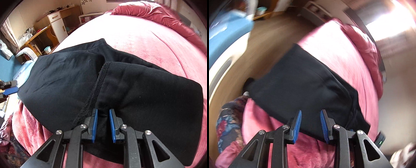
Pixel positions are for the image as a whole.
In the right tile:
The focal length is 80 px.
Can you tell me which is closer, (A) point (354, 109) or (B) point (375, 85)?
(A) point (354, 109)

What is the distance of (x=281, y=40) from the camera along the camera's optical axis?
0.690 meters

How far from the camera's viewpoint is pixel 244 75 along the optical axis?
1.444 ft

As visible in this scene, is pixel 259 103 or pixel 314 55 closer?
pixel 259 103

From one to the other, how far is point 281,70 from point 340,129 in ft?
0.517

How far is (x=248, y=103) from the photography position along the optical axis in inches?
4.74

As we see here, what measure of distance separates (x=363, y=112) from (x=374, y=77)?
968 mm

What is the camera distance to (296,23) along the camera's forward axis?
90.6 centimetres

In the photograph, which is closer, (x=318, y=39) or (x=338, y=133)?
(x=338, y=133)

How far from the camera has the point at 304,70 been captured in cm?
20.1

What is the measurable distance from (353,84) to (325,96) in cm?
25.5

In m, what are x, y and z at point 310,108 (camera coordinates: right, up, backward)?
(0.000, -0.044, -0.186)

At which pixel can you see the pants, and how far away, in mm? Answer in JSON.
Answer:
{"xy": [307, 83], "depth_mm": 198}

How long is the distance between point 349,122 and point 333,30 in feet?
2.103

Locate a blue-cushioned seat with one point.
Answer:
[228, 28]

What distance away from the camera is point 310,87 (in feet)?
0.655

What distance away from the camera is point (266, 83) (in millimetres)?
141

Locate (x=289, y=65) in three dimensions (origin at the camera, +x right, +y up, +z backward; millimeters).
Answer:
(-51, 59, -179)

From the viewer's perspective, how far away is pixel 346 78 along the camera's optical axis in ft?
1.115
